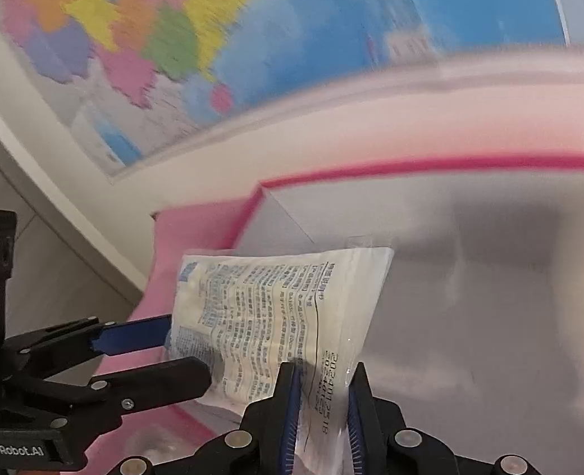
Which one is closer to the lens, point (81, 216) or point (337, 46), in this image?

Point (337, 46).

how far away is point (182, 118) from the camera in this shot
Measure in centimeters.

35.7 cm.

Can you tell how far point (506, 191) is from the camera, in centimeters?

15.9 cm.

Less than 15 cm from the camera: is that where point (347, 323) is? Reply YES or NO.

YES.

Quick check: how far is point (319, 93) from point (182, 118), in centimeters?

18.5 cm.

Give me the depth of point (479, 63). Measure in centimeters.

15.5 cm.

Does point (319, 93) lie beyond 45 cm of the camera? Reply YES or NO.

NO.

